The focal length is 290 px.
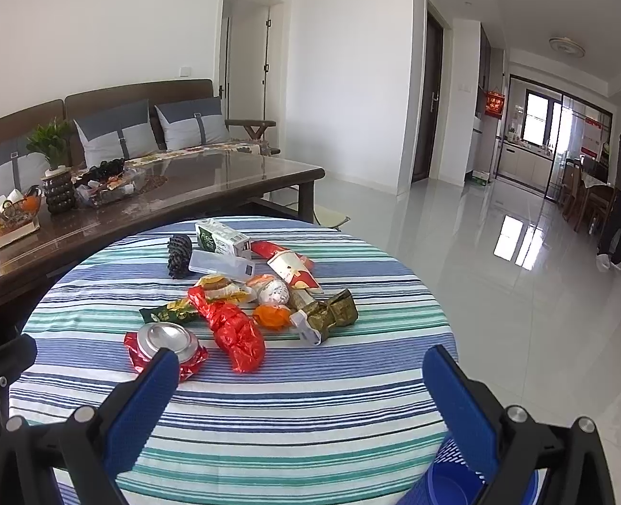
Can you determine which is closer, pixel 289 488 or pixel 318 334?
pixel 289 488

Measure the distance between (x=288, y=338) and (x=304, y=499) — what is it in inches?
7.98

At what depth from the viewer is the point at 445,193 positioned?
305.8 cm

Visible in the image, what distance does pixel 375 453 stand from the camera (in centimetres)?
21.9

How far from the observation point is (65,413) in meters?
0.197

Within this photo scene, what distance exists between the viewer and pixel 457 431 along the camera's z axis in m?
0.073

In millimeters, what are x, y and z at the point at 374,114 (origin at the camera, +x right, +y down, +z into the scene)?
(602, -1282, 2469)

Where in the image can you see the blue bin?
(443, 504)

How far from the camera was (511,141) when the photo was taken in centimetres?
430.2

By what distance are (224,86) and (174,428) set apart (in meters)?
3.890

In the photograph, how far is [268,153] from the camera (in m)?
2.089

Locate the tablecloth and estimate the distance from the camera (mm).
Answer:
[252,433], 232 mm

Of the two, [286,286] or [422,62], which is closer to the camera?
[286,286]

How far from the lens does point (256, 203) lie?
128.5 cm

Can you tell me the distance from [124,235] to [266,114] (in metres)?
3.058

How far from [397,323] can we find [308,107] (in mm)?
2967

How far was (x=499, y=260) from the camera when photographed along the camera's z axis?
1.693 m

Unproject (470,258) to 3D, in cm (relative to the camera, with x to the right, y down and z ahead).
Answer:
(101.5, 2.6, 166.9)

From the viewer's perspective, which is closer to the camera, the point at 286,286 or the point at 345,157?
the point at 286,286
